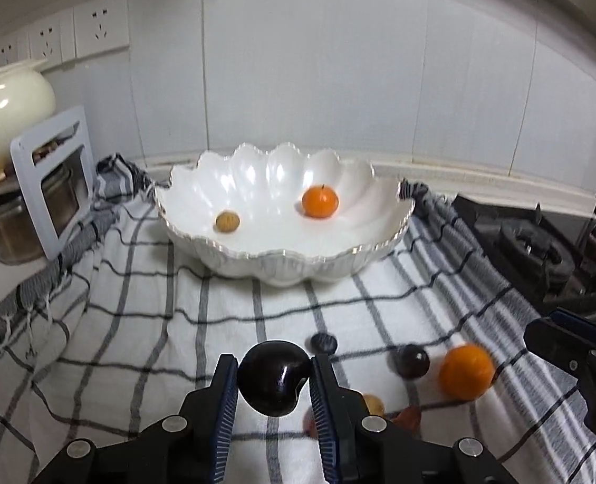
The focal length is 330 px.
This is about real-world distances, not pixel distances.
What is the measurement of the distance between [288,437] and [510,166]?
666mm

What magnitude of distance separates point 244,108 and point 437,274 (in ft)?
1.137

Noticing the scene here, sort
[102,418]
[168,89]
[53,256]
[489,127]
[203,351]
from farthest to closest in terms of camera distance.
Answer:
[489,127] > [168,89] > [53,256] > [203,351] > [102,418]

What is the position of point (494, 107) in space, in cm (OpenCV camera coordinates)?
(37.0, -26.2, 49.1)

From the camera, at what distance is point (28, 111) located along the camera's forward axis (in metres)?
0.271

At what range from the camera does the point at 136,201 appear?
432 millimetres

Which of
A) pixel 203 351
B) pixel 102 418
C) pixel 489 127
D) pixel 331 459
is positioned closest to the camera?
pixel 331 459

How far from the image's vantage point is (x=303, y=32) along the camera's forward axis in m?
0.397

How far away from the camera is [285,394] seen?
0.353 ft

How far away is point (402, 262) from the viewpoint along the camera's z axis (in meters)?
0.363

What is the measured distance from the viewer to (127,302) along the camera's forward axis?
0.929ft

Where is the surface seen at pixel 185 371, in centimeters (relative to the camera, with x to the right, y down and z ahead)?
(-8.6, 9.8, 22.4)

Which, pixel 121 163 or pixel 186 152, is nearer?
pixel 121 163

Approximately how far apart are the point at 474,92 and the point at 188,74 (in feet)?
1.546

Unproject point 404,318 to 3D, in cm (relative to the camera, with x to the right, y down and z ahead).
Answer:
(10.1, 7.0, 28.9)

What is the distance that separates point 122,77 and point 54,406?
432 millimetres

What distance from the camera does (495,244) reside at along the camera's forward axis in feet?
1.216

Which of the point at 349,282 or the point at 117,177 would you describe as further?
the point at 117,177

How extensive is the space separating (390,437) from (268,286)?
25.4 centimetres

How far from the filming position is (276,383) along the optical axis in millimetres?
107

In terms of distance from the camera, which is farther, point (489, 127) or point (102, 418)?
point (489, 127)

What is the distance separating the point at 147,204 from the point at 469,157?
56.9 cm

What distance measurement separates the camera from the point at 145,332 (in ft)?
0.835
